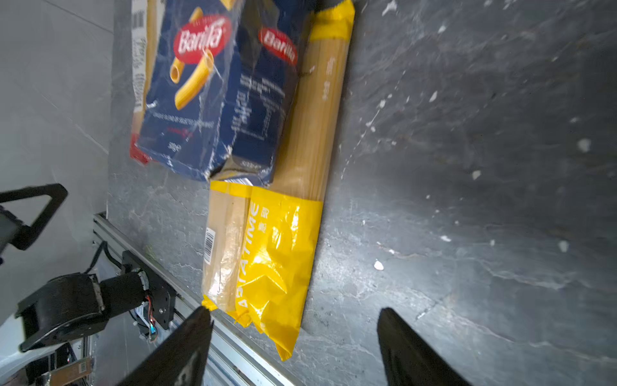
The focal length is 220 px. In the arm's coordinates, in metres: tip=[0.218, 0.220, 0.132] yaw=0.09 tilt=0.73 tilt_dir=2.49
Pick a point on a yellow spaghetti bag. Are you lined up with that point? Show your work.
Yellow spaghetti bag: at (281, 231)
Where the gripper would land if it went straight down: (368, 252)
Error right in the image ≈ -0.071 m
Error up in the image ≈ 0.017 m
Image right, in the arm's axes = (cos(yaw), sin(yaw)) = (cos(0.09), sin(0.09)) = (0.996, 0.090)
Image up, in the arm's axes = (-sin(yaw), cos(yaw)) = (-0.090, 0.996)
Move = error right × image right + error up × image up = -0.071 × (0.996, 0.090) + 0.017 × (-0.090, 0.996) = (-0.072, 0.011) m
Goal = tip + move = (0.218, 0.220) + (-0.072, 0.011) = (0.146, 0.231) m
Distance to move = √((-0.072)² + 0.011²) = 0.073 m
Lined up (within 0.02 m)? 0.073 ≥ 0.02, so no
